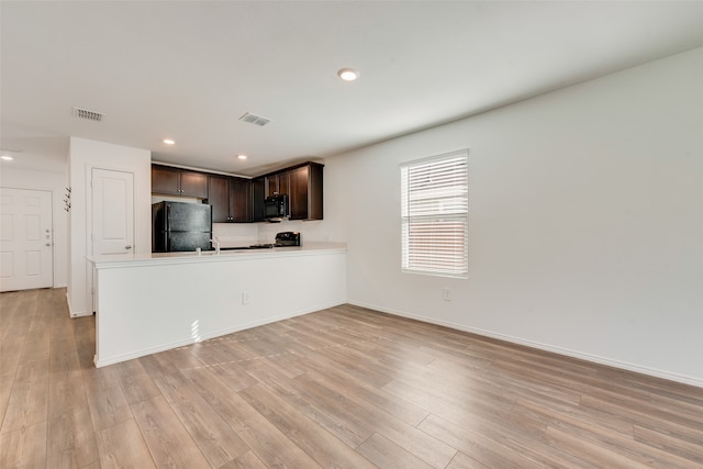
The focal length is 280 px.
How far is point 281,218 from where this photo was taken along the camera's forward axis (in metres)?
5.35

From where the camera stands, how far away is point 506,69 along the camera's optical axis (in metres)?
2.28

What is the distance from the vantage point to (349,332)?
10.8 feet

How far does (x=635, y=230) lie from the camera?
2.28 meters

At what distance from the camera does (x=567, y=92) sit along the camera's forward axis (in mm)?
2576

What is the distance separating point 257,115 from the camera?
3131 millimetres

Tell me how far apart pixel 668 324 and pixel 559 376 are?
894 mm

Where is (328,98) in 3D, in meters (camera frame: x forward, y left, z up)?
(2.73, 0.22, 1.33)

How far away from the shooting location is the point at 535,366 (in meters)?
2.40

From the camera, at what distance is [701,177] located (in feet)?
6.68

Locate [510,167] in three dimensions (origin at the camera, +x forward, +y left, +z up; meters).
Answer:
(2.93, -1.67, 0.70)

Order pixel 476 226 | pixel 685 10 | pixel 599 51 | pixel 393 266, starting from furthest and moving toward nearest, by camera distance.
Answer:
pixel 393 266 → pixel 476 226 → pixel 599 51 → pixel 685 10

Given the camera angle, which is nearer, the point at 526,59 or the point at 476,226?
the point at 526,59

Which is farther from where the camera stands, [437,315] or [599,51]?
[437,315]

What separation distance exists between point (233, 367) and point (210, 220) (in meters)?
3.04

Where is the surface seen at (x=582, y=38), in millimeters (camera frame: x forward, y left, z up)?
(1933, -1602, 1355)

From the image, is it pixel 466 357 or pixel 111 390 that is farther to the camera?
pixel 466 357

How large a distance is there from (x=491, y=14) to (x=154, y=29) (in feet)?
7.00

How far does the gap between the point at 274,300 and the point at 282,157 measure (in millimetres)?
2467

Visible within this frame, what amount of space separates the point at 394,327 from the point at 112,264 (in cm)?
298

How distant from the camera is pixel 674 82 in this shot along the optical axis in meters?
2.13

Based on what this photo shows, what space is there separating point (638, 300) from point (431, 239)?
1.93 m

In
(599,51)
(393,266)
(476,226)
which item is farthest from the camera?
(393,266)
